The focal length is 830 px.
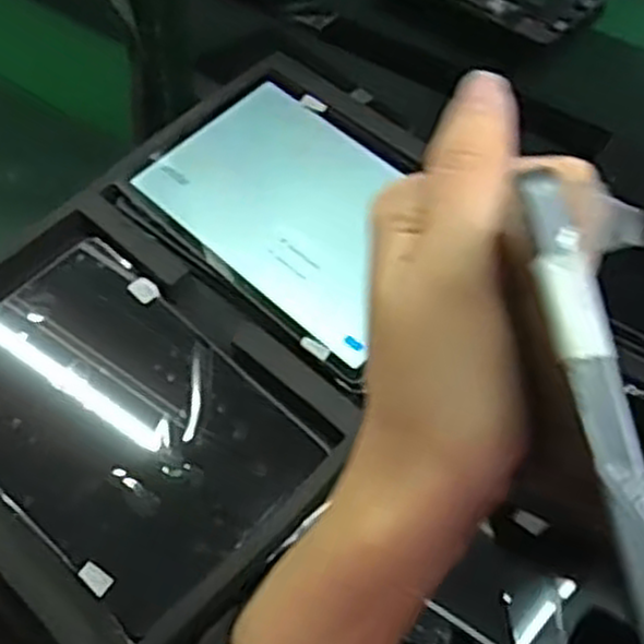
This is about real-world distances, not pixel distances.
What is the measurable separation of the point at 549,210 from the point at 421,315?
44 mm

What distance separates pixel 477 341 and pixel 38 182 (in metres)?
0.865

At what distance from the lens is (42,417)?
545 mm

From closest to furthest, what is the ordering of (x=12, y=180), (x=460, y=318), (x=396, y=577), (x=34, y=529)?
(x=460, y=318) → (x=396, y=577) → (x=34, y=529) → (x=12, y=180)

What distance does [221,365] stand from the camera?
1.852 feet

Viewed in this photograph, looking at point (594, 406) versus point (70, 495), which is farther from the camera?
point (70, 495)

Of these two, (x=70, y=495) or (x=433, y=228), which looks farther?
(x=70, y=495)

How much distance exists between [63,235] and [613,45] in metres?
1.061

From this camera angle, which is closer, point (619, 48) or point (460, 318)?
point (460, 318)

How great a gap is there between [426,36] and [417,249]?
3.209ft

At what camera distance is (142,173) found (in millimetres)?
646

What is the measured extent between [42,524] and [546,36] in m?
0.882

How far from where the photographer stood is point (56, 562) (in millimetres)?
492

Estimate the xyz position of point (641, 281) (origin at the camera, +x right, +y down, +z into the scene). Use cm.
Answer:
(29.9, -3.7, 80.6)

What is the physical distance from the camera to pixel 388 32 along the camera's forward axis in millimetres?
1112

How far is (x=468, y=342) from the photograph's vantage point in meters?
0.191

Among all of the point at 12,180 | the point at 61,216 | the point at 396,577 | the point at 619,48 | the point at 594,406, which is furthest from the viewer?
the point at 619,48

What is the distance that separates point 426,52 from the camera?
3.612ft

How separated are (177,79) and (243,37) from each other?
13.02 inches

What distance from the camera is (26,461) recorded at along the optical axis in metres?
0.530

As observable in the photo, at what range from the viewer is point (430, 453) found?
0.646 ft

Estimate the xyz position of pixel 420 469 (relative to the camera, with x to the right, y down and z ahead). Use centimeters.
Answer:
(2.4, 3.5, 19.9)

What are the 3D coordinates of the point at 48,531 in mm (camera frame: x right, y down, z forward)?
(-171, 131, 505)
